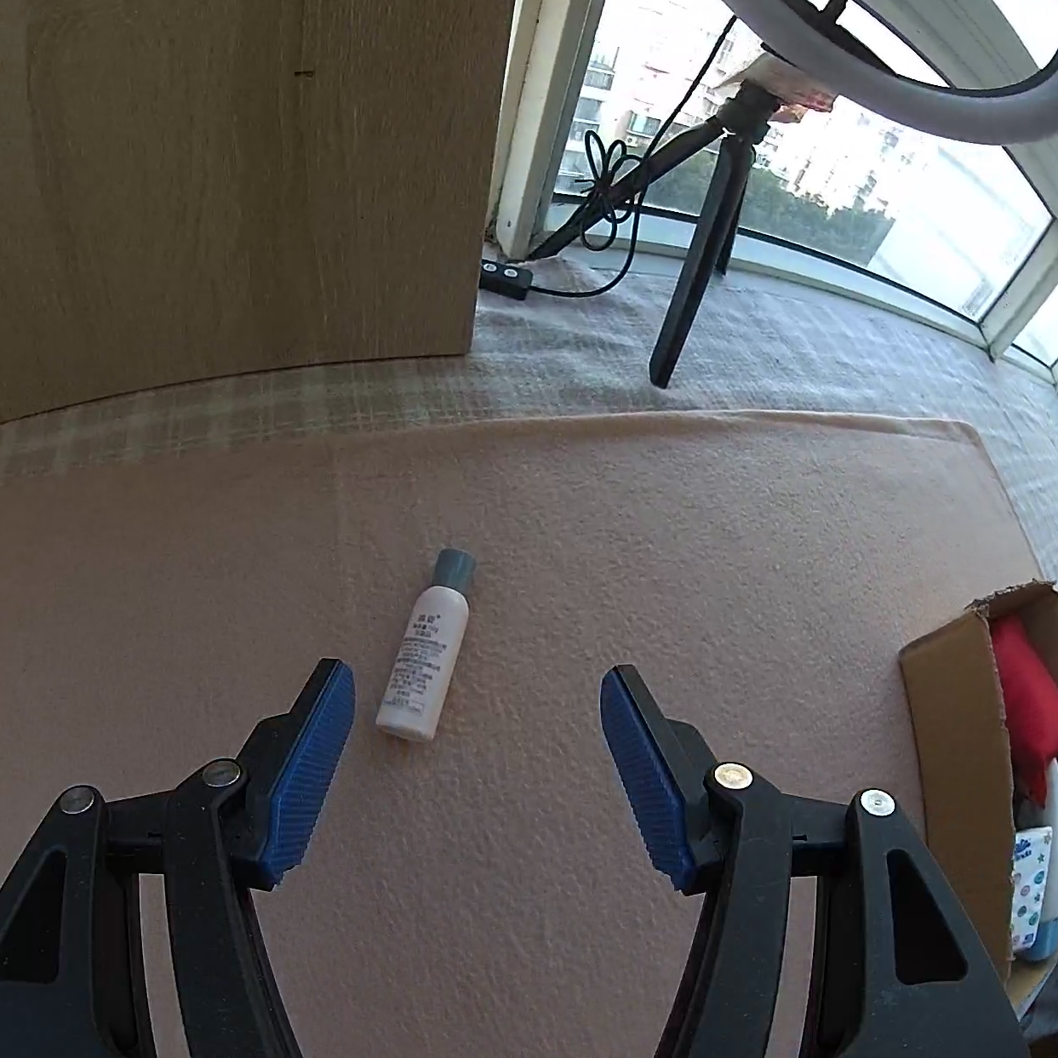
Is the bottle located at (x=434, y=633) small enough across to fit a 0.8 centimetres opening? Answer yes or no. -> No.
How far does the camera sit from the bottle located at (x=434, y=633)? -> 17.9 centimetres.
Hey, which is nearer the camera, the black tripod leg located at (x=718, y=214) or the grey-blue cap? -> The grey-blue cap.
dist the grey-blue cap located at (x=454, y=571) to the black tripod leg located at (x=718, y=214)? -> 25.3 centimetres.
